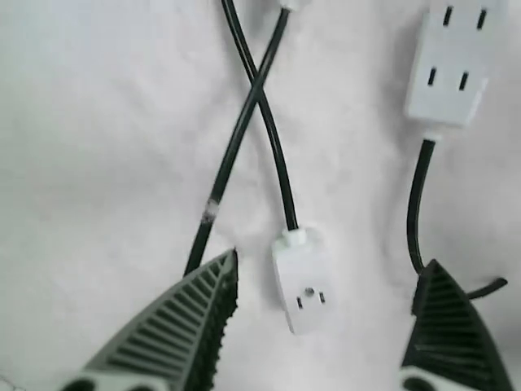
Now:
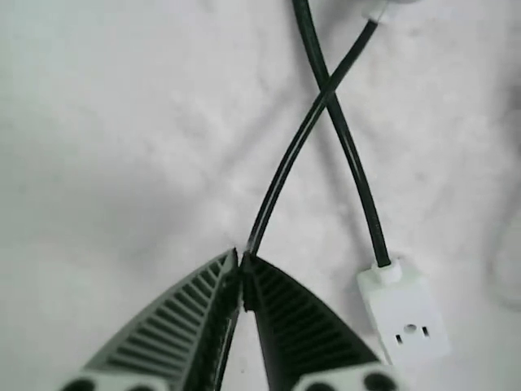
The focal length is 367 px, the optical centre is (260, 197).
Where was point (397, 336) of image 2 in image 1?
[298, 298]
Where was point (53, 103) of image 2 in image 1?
[30, 73]
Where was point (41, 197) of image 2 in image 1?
[13, 150]
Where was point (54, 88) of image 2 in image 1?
[32, 61]
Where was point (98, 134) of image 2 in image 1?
[62, 101]
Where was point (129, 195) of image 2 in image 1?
[82, 155]
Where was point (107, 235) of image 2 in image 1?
[62, 189]
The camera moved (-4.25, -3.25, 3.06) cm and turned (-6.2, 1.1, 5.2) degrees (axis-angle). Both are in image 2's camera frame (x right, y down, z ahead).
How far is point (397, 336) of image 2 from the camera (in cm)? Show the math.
Same point in image 1: (298, 298)
Lens distortion: small
Corrected for the turn = (298, 298) rotated by (6.2, -1.1, -5.2) degrees = (297, 253)
Shift in x = 297 - 397 = -100 px
Pixels from centre = 297 - 260 = 37 px
Depth = (focal length * move right - pixels from centre * move ahead) / shift = (367 * (-4.25) - 37 * 3.06) / (-100) = (-1559.75 - 113.22) / (-100) = -1672.97 / (-100) = 16.7 cm
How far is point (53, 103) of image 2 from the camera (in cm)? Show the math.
Same point in image 1: (30, 73)
Lens distortion: small
Corrected for the turn = (30, 73) rotated by (6.2, -1.1, -5.2) degrees = (-2, 48)
Shift in x = -2 - 53 = -55 px
Pixels from centre = -2 - 260 = -262 px
Depth = (focal length * move right - pixels from centre * move ahead) / shift = (367 * (-4.25) - (-262) * 3.06) / (-55) = (-1559.75 - (-801.72)) / (-55) = -758.03 / (-55) = 13.8 cm
